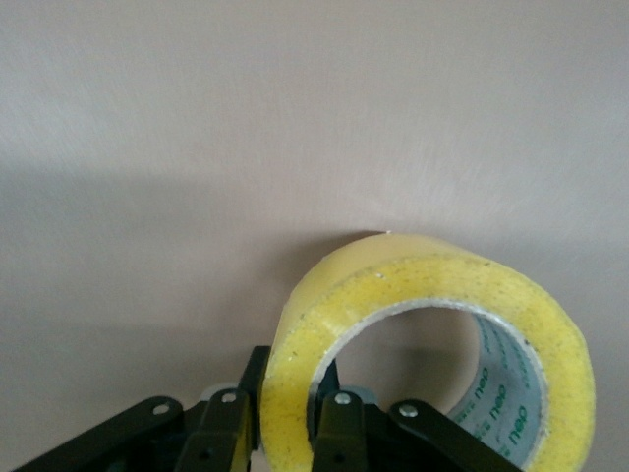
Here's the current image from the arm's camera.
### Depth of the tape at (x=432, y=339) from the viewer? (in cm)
17.9 centimetres

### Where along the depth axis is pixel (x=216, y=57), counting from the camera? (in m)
0.159 metres

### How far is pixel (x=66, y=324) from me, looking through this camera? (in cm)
16.2 centimetres

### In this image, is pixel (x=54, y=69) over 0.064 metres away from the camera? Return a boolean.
True

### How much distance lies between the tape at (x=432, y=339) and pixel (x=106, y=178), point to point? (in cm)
16.2 centimetres

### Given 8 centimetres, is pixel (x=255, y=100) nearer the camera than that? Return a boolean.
False

